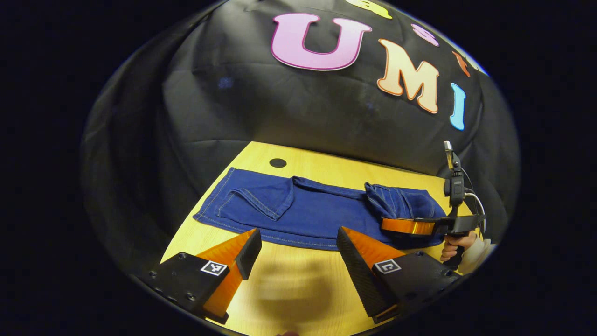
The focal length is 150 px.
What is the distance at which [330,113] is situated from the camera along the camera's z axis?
0.462 m

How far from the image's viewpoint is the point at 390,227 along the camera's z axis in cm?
23.8

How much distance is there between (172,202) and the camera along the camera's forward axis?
52.4cm

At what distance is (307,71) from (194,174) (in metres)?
0.683

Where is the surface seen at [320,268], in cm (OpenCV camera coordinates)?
(3.8, 19.2, 20.5)

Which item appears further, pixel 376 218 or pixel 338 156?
pixel 338 156

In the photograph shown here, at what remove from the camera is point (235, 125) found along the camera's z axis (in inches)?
20.40

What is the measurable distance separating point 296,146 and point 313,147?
2.49 inches

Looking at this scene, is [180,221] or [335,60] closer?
[335,60]

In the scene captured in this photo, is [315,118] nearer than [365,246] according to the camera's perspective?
No

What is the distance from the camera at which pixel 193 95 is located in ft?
1.333

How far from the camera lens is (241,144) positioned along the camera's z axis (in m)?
0.573

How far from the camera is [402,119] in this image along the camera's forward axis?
1.414 feet

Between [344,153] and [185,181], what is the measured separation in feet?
2.467

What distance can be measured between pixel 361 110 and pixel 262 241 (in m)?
0.510

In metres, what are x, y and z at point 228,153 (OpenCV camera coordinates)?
(-0.300, -0.083, 0.588)

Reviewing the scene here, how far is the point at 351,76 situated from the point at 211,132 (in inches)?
22.47

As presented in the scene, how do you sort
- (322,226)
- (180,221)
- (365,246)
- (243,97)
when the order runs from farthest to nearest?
(180,221)
(243,97)
(322,226)
(365,246)

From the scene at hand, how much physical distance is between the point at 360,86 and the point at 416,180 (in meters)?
0.521

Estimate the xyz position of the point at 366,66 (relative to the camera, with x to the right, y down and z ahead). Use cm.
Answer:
(21.9, -38.1, 32.8)

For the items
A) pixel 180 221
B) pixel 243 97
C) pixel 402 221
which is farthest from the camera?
pixel 180 221

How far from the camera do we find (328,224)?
0.951ft

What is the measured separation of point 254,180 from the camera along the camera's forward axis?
34.8 centimetres
